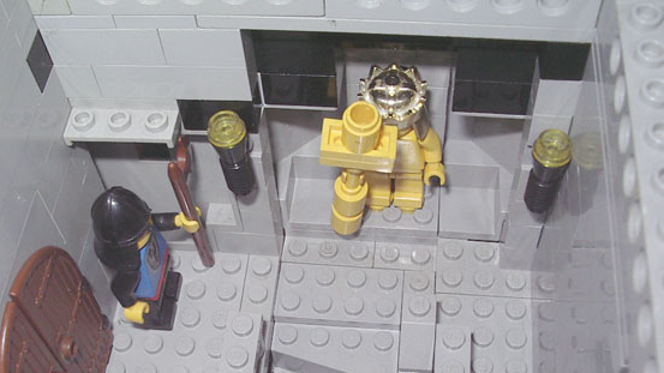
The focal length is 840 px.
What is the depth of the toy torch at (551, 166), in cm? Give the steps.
Opposite edges: (556, 128), (541, 215)
Real size ≈ 1.8 cm
Apparent size = √((556 − 541)² + (215 − 128)²) = 88 px
Distance from the camera = focal length × real size / apparent size = 840 × 1.8 / 88 = 17.2 cm
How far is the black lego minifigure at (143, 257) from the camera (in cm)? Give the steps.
Opposite edges: (134, 192), (134, 325)
Real size ≈ 3.1 cm
Apparent size = 325 − 192 = 133 px
Distance from the camera = focal length × real size / apparent size = 840 × 3.1 / 133 = 19.6 cm
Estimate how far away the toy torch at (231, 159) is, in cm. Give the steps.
Opposite edges: (219, 111), (247, 195)
Real size ≈ 1.9 cm
Apparent size = √((247 − 219)² + (195 − 111)²) = 89 px
Distance from the camera = focal length × real size / apparent size = 840 × 1.9 / 89 = 17.9 cm
